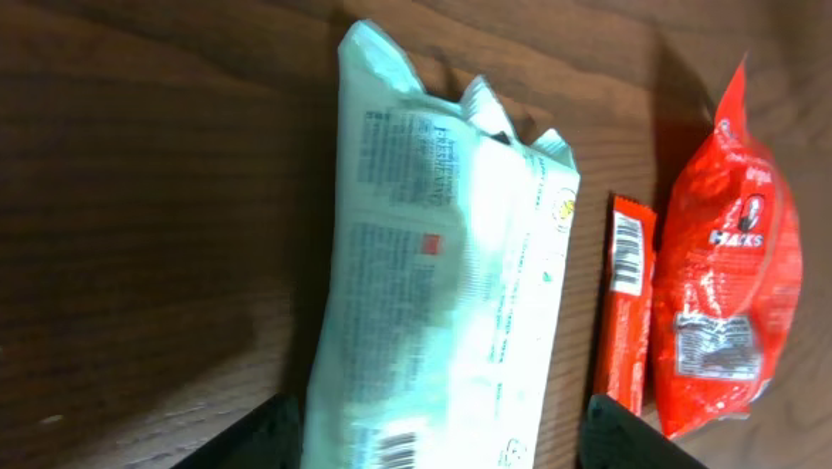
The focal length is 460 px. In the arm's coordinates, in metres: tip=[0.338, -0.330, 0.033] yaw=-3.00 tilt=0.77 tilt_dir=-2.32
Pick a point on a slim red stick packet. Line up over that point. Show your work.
Slim red stick packet: at (631, 255)
Where the gripper would land: (388, 398)
Gap right in the picture ≈ 0.122 m
Gap up in the picture ≈ 0.035 m
Picture right, in the arm's axes = (cos(yaw), sin(yaw)) = (cos(-3.00), sin(-3.00)) = (-0.990, -0.141)
Picture up, in the arm's axes = (-sin(yaw), cos(yaw)) = (0.141, -0.990)
Move = gap right × picture right + gap up × picture up = 0.122 × (-0.990, -0.141) + 0.035 × (0.141, -0.990) = (-0.116, -0.052) m
Target = tip + move = (0.338, -0.330) + (-0.116, -0.052) = (0.222, -0.382) m
Distance to move = √((-0.116)² + (-0.052)²) = 0.127 m
Lined up to begin with (within 0.02 m)? 0.127 ≥ 0.02, so no
